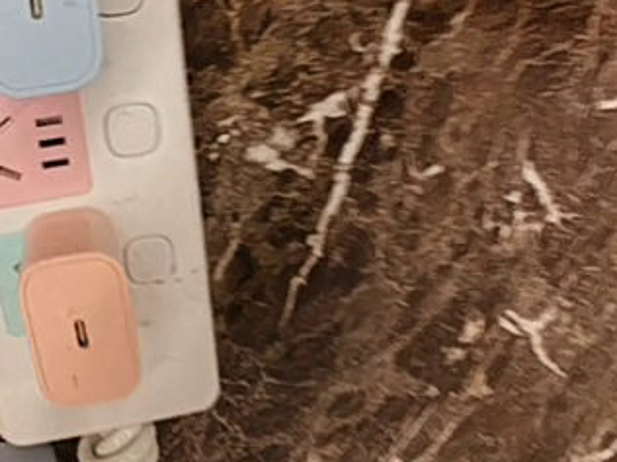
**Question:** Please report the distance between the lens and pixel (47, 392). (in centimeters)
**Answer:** It's about 15.9 cm away.

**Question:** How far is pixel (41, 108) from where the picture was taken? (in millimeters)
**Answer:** About 177 mm.

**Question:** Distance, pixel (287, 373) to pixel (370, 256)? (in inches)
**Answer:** Roughly 2.3 in.

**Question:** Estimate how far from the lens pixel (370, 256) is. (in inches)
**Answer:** It's 10.7 in away.

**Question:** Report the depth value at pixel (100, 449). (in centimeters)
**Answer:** I'd say 22.4 cm.

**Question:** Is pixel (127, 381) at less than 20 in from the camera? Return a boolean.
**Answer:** True

